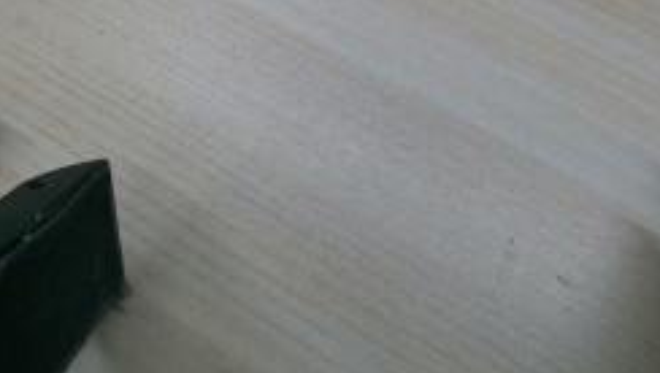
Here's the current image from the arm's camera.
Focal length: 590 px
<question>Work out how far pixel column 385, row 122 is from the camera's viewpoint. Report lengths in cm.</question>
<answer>11.1 centimeters.</answer>
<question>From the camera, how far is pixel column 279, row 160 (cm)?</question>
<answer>10.9 centimeters.</answer>
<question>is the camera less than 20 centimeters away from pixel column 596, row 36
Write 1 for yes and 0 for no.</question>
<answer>1</answer>
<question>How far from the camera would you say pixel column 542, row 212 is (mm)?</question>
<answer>103 millimeters.</answer>
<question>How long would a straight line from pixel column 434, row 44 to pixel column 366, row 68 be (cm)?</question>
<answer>1.5 centimeters.</answer>
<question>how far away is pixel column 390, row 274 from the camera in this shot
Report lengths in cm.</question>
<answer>10.0 centimeters.</answer>
